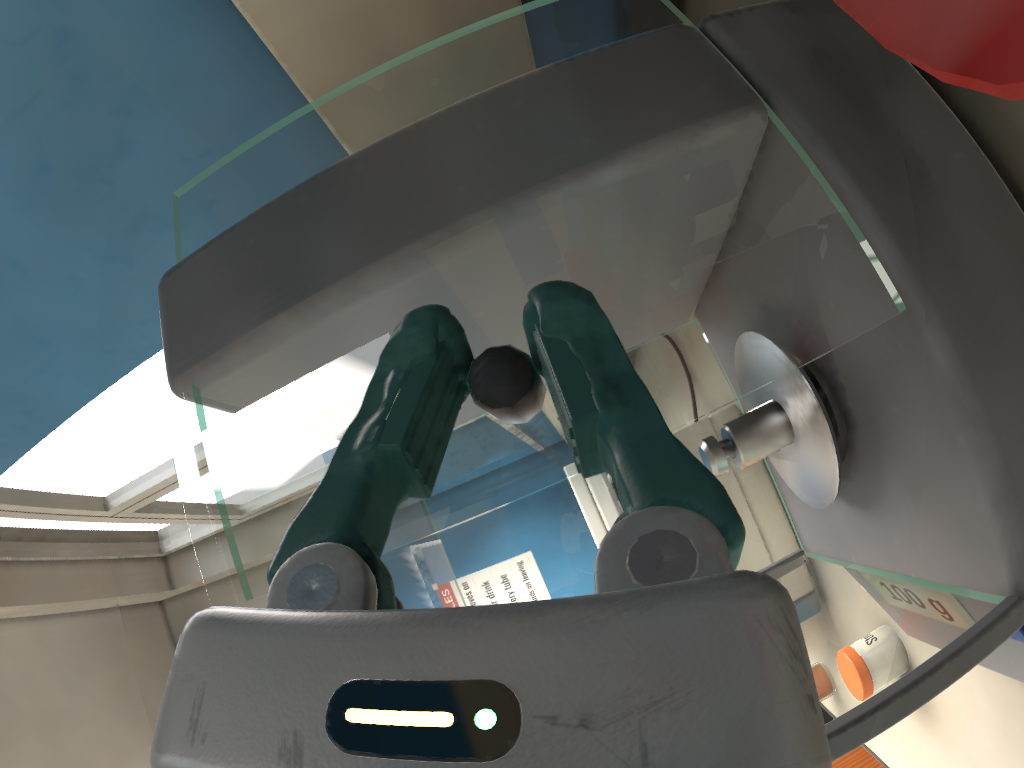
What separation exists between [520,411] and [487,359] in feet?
0.044

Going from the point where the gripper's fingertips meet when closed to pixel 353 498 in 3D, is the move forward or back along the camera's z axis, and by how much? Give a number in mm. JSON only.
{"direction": "back", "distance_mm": 37}

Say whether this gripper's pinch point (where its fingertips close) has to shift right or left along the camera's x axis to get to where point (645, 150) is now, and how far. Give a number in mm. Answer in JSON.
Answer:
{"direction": "right", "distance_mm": 42}

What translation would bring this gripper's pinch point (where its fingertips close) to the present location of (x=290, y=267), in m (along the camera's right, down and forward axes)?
(-0.066, -0.025, 0.031)

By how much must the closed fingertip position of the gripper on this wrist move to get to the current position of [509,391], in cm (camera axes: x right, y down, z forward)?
(0.2, 1.3, -1.1)

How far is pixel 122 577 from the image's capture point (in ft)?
5.732

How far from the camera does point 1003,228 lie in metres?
0.114

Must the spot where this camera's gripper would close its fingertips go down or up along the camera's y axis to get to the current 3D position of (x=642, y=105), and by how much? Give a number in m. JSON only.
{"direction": "up", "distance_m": 0.074}

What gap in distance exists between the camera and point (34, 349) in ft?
1.089

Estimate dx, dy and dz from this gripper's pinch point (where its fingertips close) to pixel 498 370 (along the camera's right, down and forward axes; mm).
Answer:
(0, 9, -10)

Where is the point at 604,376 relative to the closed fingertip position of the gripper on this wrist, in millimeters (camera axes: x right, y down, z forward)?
(19, 10, -29)

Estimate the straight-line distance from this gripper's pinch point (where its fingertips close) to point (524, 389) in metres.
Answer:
0.018

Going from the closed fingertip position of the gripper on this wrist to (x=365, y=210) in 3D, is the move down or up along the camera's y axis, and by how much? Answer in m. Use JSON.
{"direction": "up", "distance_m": 0.042}

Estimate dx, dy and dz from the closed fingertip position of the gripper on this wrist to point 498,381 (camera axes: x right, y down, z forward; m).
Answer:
(0.000, 0.011, -0.010)

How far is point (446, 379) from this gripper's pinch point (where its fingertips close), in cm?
1.9

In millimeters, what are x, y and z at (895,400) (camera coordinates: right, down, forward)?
(127, 5, 143)

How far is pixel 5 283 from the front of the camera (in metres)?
0.257

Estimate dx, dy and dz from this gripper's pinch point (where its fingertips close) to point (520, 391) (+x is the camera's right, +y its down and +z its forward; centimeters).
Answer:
(0.5, 1.3, -1.1)
